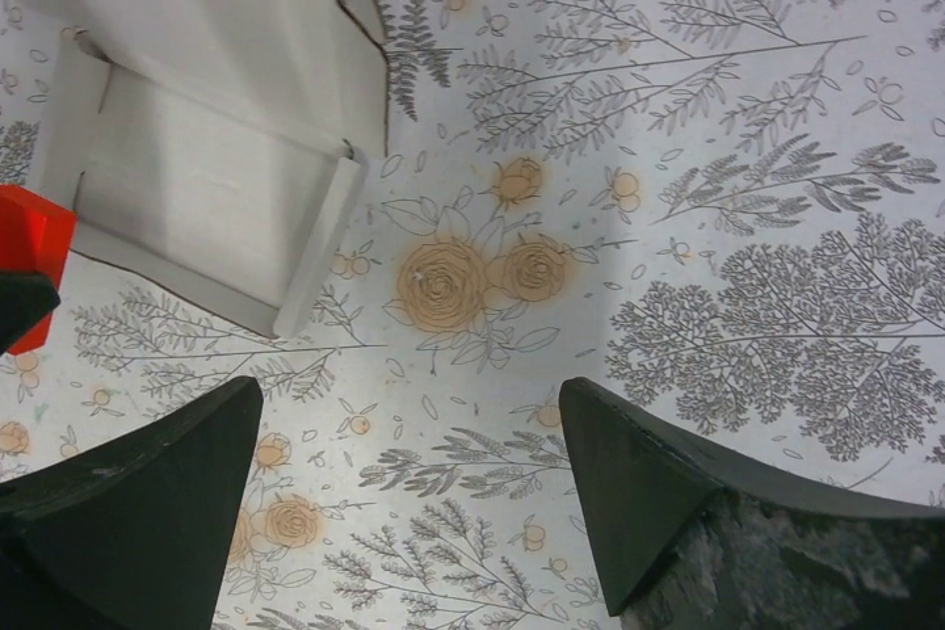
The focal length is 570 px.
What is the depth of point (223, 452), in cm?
12.1
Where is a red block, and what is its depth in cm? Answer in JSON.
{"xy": [22, 232], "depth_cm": 17.5}
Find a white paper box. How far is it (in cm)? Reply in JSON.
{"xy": [208, 141], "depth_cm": 25.5}
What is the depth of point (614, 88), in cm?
23.4
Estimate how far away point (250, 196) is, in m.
0.258
